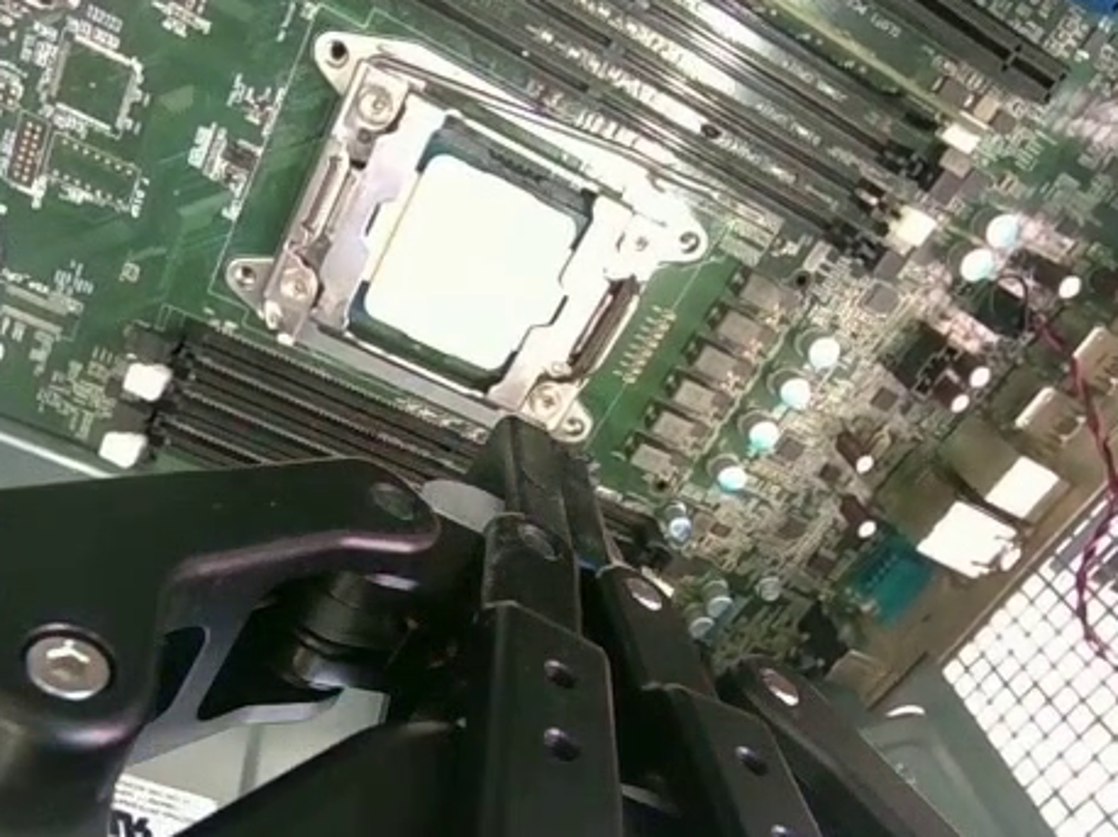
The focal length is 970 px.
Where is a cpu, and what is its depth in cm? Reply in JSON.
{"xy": [472, 269], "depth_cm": 23.3}
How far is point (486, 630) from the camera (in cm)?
9.7
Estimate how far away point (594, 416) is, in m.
0.265
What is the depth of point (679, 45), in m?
0.215
